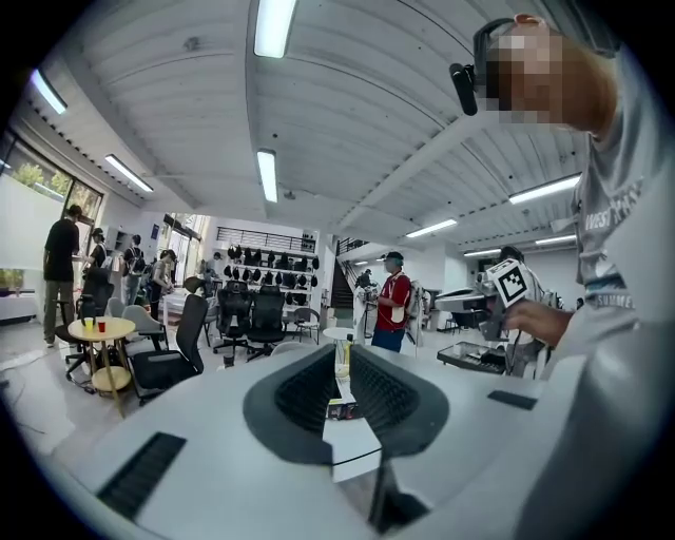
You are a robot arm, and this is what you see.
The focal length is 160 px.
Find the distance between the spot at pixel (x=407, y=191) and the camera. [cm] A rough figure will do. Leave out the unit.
245
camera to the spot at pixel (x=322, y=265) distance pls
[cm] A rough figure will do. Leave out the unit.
403
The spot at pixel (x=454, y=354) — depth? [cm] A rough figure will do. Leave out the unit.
120
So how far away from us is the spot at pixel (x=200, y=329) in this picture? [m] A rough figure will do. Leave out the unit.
0.96
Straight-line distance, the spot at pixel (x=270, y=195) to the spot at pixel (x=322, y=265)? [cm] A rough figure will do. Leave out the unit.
216
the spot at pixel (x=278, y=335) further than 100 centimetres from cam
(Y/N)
Y.
